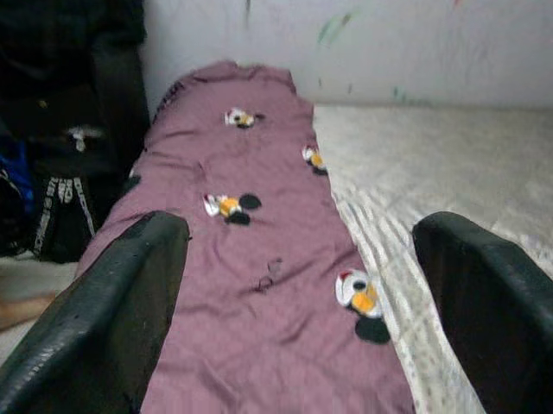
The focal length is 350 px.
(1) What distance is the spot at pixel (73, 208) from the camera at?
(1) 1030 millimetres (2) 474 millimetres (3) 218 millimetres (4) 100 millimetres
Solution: 1
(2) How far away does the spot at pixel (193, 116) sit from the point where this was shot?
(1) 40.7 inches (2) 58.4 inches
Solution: 1
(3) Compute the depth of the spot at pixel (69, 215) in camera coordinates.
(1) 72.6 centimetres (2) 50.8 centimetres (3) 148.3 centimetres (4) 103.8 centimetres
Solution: 4
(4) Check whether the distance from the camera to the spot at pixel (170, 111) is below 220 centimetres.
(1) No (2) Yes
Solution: 2
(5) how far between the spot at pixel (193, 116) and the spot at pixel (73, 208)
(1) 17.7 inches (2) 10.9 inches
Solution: 1
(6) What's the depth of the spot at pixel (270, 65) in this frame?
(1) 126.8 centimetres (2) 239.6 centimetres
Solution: 1
